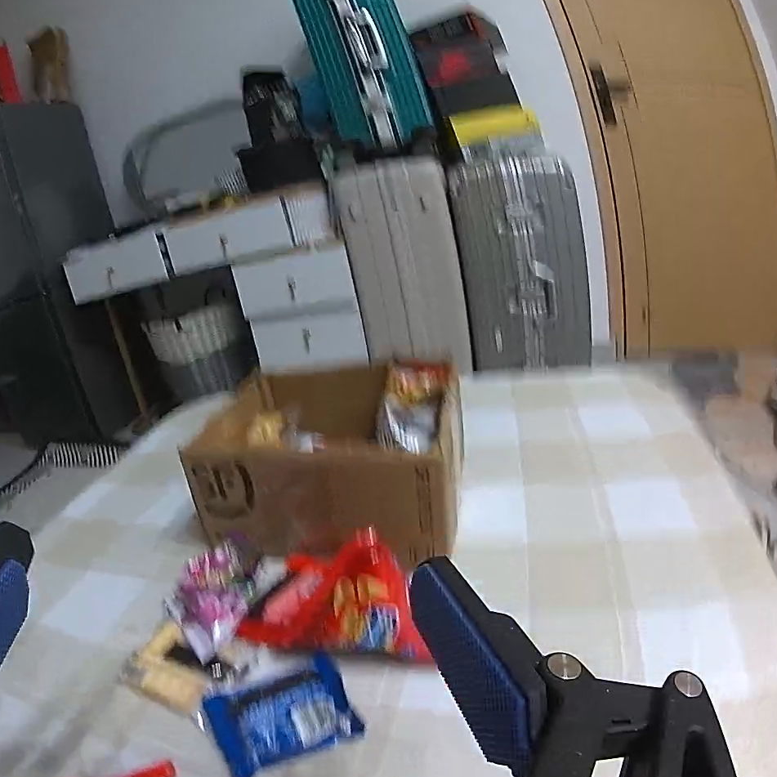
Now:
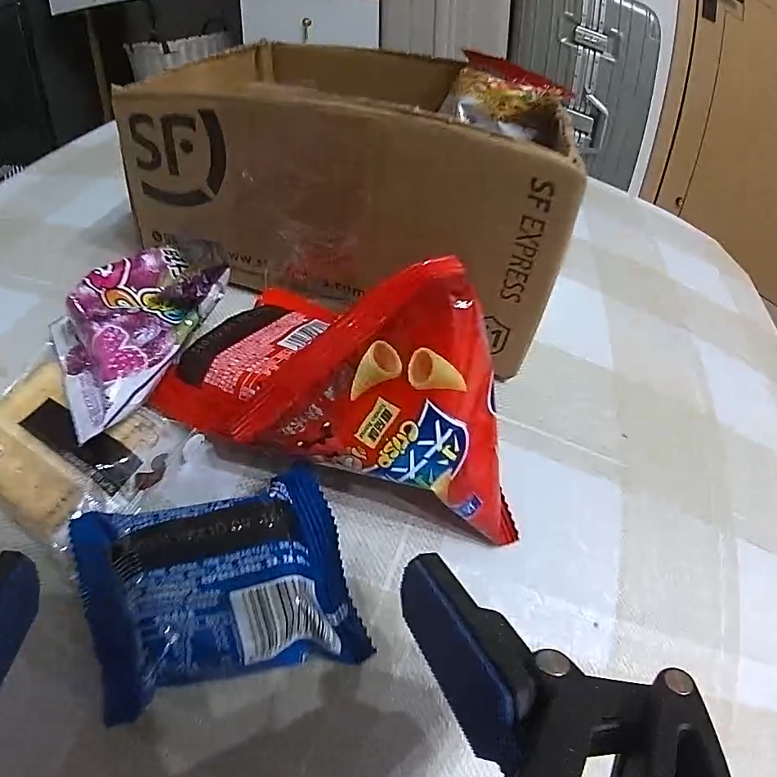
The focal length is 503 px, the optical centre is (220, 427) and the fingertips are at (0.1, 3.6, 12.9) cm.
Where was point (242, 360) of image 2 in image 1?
[281, 606]
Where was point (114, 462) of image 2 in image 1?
[221, 668]
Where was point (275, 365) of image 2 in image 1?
[298, 607]
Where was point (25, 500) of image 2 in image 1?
[173, 695]
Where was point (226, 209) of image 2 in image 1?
[258, 515]
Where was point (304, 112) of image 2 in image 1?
[292, 462]
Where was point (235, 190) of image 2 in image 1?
[262, 505]
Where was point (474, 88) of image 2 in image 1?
[395, 388]
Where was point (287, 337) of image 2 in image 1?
[303, 589]
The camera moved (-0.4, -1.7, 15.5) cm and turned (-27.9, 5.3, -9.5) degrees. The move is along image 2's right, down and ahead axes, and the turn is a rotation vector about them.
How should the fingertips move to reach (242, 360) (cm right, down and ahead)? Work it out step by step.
In image 1: (281, 606)
Lens distortion: too large to triangulate
Depth ≈ 17.0 cm
Right of the camera = (x − centre x) × depth / focal length = (242 − 220) × 17.0 / 503 = 0.7 cm
Down from the camera = (y − centre y) × depth / focal length = (360 − 427) × 17.0 / 503 = -2.3 cm
Offset = (right, down, depth) − fingertips = (0.7, -2.3, 17.0) − (0.1, 3.6, 12.9) = (0.6, -5.9, 4.1) cm
Is that point where the fingertips would close? no
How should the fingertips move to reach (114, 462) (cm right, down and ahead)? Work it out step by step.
In image 1: (221, 668)
Lens distortion: too large to triangulate
Depth ≈ 17.0 cm
Right of the camera = (x − centre x) × depth / focal length = (114 − 220) × 17.0 / 503 = -3.6 cm
Down from the camera = (y − centre y) × depth / focal length = (462 − 427) × 17.0 / 503 = 1.2 cm
Offset = (right, down, depth) − fingertips = (-3.6, 1.2, 17.0) − (0.1, 3.6, 12.9) = (-3.7, -2.4, 4.1) cm
Is that point where the fingertips would close? no
